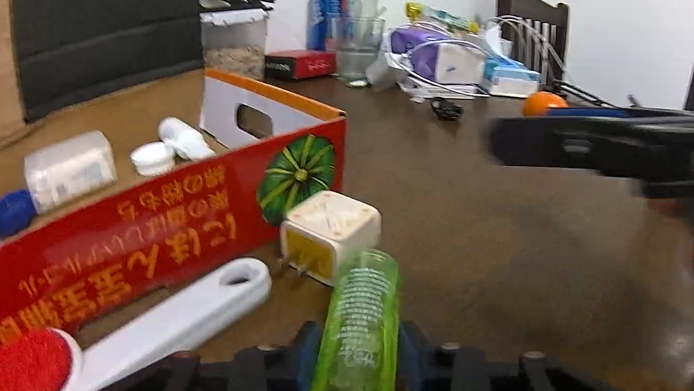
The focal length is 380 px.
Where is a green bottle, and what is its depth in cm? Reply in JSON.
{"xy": [352, 386], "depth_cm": 11.9}
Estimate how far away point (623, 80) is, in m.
1.083
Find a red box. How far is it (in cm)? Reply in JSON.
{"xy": [304, 63], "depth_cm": 56.7}
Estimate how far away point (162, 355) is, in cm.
14.6
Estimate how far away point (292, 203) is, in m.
0.232
